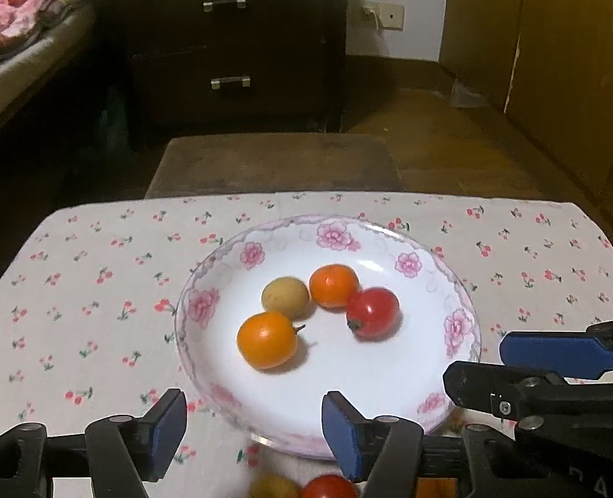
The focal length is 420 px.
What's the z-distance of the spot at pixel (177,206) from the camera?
approximately 38.0 cm

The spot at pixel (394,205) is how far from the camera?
approximately 38.2 cm

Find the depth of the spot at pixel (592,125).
approximately 72.9 cm

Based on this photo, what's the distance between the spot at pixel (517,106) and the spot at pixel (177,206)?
approximately 100.2 cm

